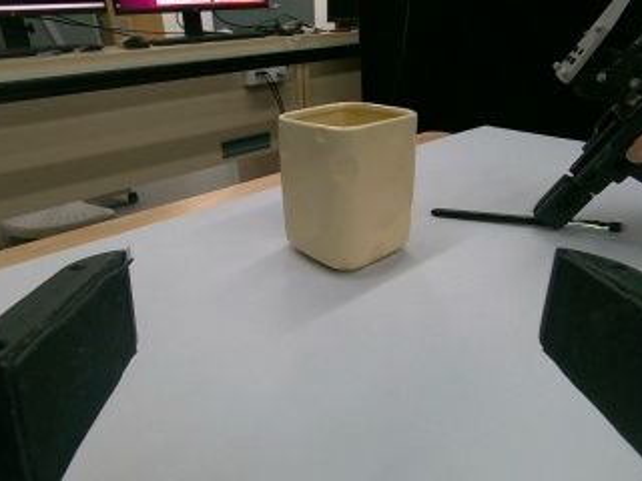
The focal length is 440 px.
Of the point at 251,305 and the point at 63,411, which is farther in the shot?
the point at 251,305

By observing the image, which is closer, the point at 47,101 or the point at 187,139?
the point at 47,101

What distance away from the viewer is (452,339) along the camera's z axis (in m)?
0.261

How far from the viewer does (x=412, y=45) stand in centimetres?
144.2

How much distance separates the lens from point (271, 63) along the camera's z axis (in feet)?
4.117

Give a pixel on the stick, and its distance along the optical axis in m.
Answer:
[484,215], 0.407 m

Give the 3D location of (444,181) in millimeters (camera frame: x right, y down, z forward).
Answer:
(138, -67, 503)

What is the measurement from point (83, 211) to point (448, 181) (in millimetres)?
1713

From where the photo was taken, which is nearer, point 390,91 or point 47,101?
point 47,101

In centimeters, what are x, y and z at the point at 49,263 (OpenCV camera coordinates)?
(-23.4, 2.0, 35.7)

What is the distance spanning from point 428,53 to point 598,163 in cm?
126.6

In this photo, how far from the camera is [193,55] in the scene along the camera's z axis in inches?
52.51

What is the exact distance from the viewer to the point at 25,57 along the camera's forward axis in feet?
4.222

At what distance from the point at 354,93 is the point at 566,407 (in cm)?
181.5

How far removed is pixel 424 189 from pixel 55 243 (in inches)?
15.59

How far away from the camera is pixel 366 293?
307mm

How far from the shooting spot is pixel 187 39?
161.1 cm

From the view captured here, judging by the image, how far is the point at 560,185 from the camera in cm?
37.3
